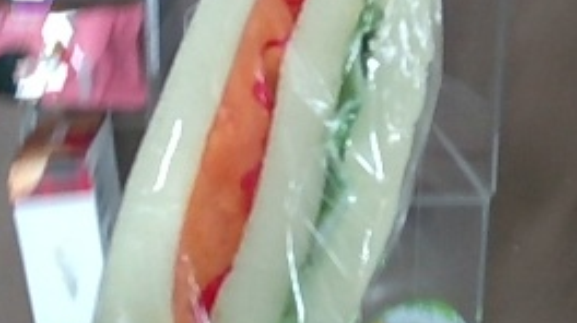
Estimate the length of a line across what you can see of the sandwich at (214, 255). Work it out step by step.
Real size ≈ 4.2 cm
Opposite edges: (119, 219), (356, 310)
Size in pixels = √((356 − 119)² + (310 − 219)²) = 254 px
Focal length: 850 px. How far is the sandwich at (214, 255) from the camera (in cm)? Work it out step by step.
Distance from the camera = focal length × real size ÷ size in pixels = 850 × 4.2 ÷ 254 = 14.1 cm
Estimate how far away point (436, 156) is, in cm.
49.3
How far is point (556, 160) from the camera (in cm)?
52.3
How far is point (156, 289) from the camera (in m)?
0.133
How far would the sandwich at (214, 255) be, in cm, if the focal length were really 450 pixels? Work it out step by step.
Distance from the camera = focal length × real size ÷ size in pixels = 450 × 4.2 ÷ 254 = 7.4 cm
